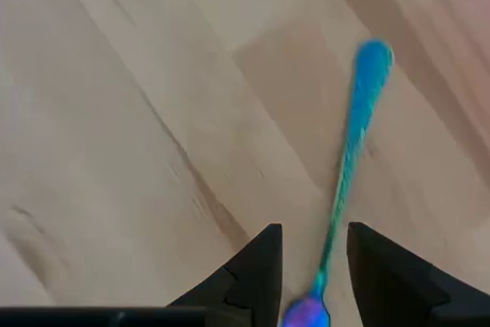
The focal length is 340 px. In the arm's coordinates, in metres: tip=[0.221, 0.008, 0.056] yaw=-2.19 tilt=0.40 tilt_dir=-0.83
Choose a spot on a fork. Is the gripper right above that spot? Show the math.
Fork: at (306, 321)
Where the gripper would land: (296, 218)
Gap right in the picture: about 0.005 m
Gap up in the picture: about -0.052 m
Picture right, in the arm's axes = (cos(yaw), sin(yaw)) = (cos(-2.19), sin(-2.19)) = (-0.580, -0.814)
Picture up, in the arm's axes = (-sin(yaw), cos(yaw)) = (0.814, -0.580)
Move = gap right * picture right + gap up * picture up = 0.005 * (-0.580, -0.814) + (-0.052) * (0.814, -0.580) = (-0.045, 0.026) m
Goal = tip + move = (0.221, 0.008) + (-0.045, 0.026) = (0.176, 0.034) m
Length of the move = sqrt((-0.045)^2 + 0.026^2) = 0.052 m
Lined up (within 0.02 m)? 0.052 >= 0.02, so no
